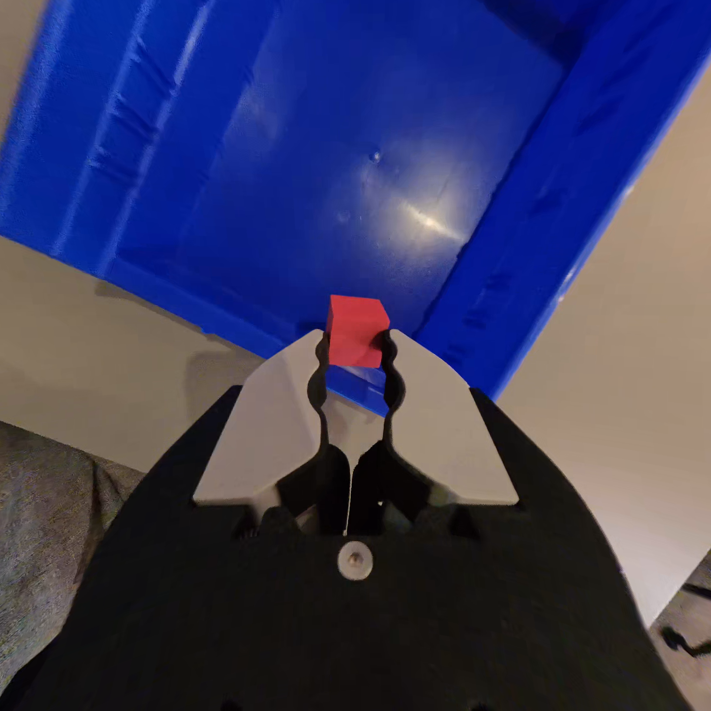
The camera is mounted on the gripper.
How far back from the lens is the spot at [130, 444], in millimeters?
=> About 234 millimeters.
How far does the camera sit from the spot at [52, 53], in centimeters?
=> Approximately 10.3 centimeters.
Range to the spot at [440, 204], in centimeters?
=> The depth is 21.3 centimeters.
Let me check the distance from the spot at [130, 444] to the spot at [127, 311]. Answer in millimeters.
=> Just about 104 millimeters.
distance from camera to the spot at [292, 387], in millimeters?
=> Approximately 94 millimeters.
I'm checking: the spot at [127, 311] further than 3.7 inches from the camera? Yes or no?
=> yes
